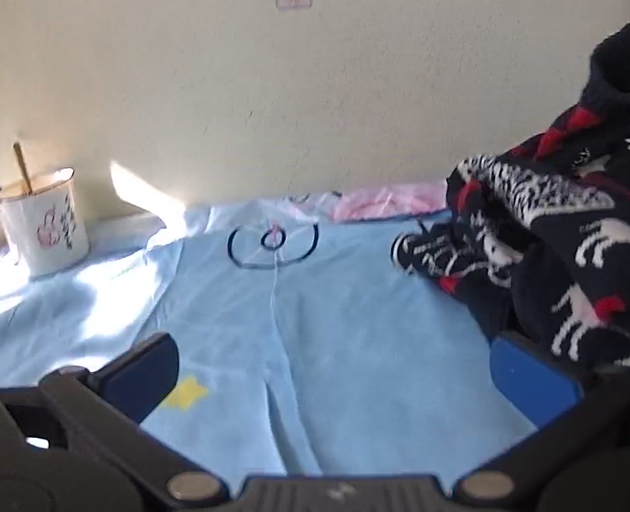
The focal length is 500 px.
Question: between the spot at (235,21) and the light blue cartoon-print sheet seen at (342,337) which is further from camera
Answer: the spot at (235,21)

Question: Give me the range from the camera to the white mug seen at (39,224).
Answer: approx. 42.1 centimeters

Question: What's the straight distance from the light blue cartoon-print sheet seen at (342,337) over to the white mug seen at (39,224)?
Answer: approx. 31.7 centimeters

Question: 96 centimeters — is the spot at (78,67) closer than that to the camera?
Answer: yes

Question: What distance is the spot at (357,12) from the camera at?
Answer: approx. 42.6 centimeters

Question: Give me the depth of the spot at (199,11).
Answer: approx. 42.4 centimeters

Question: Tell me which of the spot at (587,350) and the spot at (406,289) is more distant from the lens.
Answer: the spot at (406,289)

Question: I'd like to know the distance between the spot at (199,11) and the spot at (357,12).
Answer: approx. 15.3 centimeters

